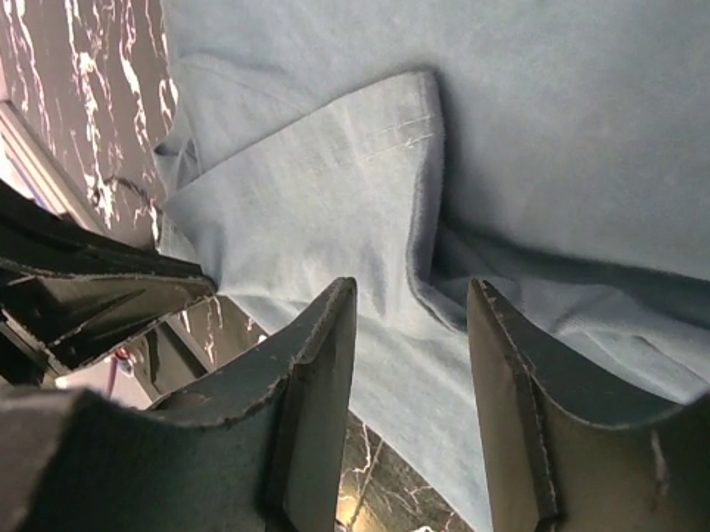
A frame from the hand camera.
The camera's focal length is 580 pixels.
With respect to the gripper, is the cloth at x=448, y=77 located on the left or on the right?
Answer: Right.
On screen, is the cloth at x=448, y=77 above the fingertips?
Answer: Yes.
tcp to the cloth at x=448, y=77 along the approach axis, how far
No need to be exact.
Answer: 65 millimeters.
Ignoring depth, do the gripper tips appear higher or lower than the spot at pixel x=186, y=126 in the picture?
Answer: Lower.
